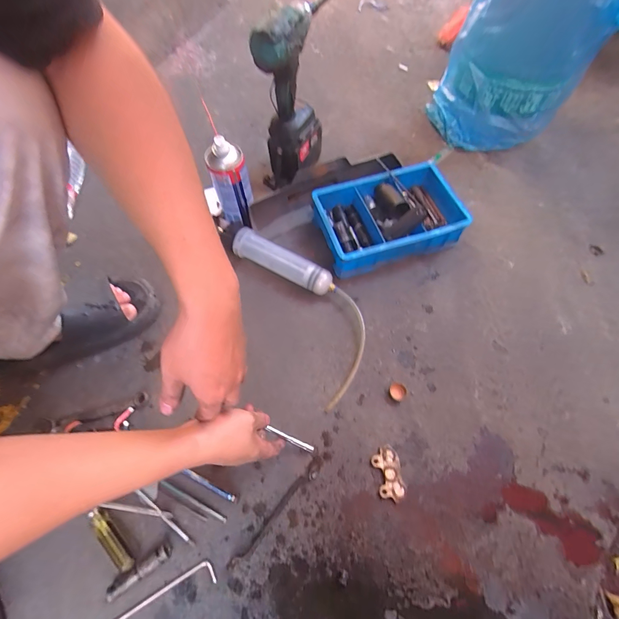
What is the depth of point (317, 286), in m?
0.565
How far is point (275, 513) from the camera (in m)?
0.448
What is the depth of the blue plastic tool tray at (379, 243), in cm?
64.2
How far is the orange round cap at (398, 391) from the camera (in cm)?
52.8
